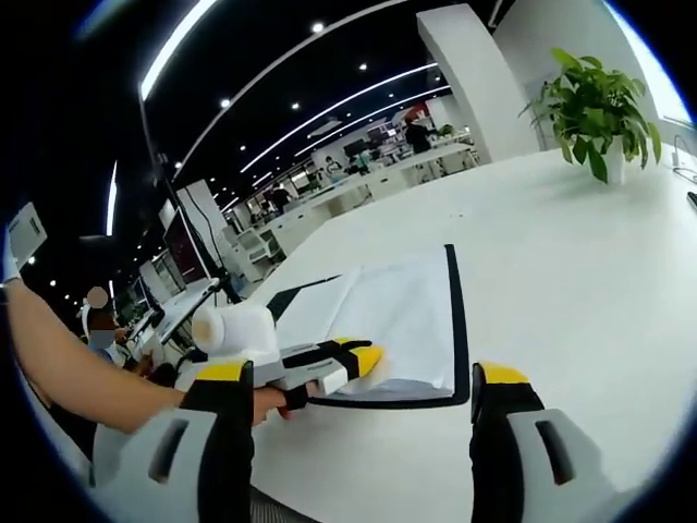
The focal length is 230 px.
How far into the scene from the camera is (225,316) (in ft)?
0.503

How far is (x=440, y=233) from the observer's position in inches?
19.16

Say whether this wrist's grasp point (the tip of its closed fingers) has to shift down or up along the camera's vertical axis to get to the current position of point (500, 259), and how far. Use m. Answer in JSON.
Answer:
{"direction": "up", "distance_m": 0.073}

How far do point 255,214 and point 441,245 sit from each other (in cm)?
577.3

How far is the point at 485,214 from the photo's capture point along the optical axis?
46.6 centimetres

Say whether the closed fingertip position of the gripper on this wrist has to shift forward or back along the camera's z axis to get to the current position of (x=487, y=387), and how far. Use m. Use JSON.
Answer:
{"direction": "back", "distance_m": 0.020}

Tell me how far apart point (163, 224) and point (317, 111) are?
431.2 centimetres

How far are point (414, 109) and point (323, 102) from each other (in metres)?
2.600

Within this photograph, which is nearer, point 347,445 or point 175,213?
point 347,445

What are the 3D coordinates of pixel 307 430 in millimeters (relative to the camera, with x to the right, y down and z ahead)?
(-57, 186, 209)

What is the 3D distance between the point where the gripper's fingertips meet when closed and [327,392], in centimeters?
8.7

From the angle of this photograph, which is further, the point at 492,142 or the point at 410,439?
the point at 492,142

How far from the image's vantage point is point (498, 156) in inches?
80.91

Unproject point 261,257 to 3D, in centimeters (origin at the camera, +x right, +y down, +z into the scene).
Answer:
(-140.6, -13.9, 316.0)

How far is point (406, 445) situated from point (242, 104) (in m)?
4.329

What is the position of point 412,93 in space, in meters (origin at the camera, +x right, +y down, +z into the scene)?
(1.416, -4.569, 4.662)

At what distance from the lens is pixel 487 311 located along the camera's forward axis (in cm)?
24.6

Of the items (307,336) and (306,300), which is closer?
(307,336)

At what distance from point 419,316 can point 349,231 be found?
24.40 inches

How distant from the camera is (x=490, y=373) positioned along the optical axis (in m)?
0.117

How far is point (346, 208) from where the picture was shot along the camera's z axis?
369.2cm

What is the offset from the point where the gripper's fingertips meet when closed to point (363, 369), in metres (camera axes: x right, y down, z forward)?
(0.001, 0.046, 0.100)

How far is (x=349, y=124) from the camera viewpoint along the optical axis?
5.265 meters

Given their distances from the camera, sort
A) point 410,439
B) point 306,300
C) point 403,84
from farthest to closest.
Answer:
point 403,84 → point 306,300 → point 410,439

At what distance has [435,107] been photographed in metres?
4.902

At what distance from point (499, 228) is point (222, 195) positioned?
6269 millimetres

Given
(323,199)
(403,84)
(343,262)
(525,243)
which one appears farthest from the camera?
(403,84)
